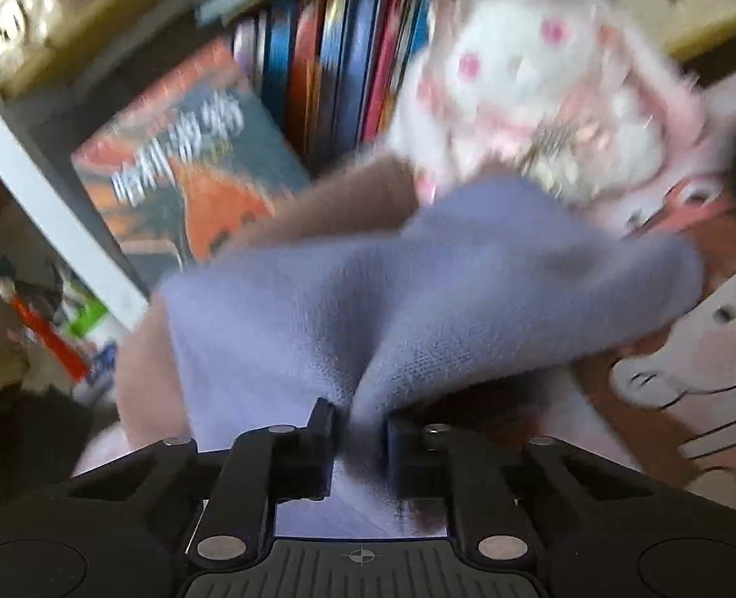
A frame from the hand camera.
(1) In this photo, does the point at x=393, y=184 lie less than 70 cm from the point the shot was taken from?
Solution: Yes
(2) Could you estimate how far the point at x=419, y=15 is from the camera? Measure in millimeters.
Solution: 370 mm
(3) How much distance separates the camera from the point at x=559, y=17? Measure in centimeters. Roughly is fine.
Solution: 25 cm
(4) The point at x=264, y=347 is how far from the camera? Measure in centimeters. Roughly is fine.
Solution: 18 cm
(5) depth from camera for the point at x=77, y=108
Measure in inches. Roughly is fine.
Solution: 17 in
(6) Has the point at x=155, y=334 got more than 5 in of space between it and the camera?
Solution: Yes
